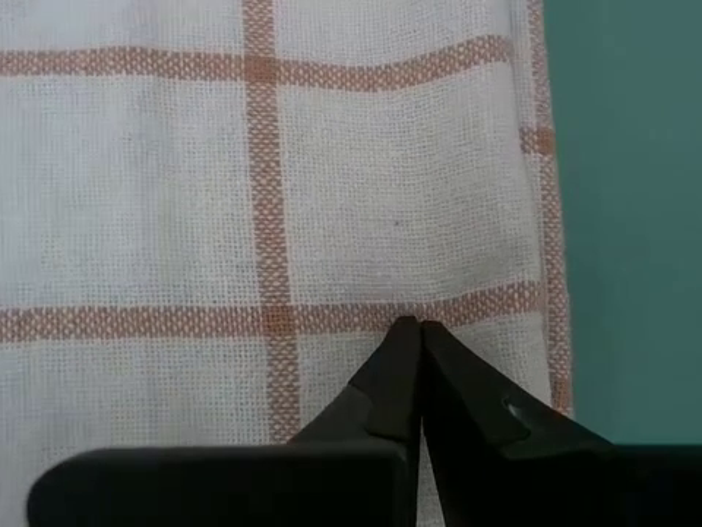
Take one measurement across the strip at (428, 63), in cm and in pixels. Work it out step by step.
Physical span ≈ 5.9 cm
Opposite edges: (280, 82), (509, 54)
Apparent span = √((509 − 280)² + (82 − 54)²) = 231 px
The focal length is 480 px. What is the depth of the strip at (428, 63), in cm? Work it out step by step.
Depth = focal length × physical span / apparent span = 480 × 5.9 / 231 = 12.3 cm
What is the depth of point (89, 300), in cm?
10.7
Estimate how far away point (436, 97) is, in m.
0.120
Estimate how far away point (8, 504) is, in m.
0.102
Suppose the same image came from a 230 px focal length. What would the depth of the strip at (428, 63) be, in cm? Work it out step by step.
Depth = focal length × physical span / apparent span = 230 × 5.9 / 231 = 5.9 cm
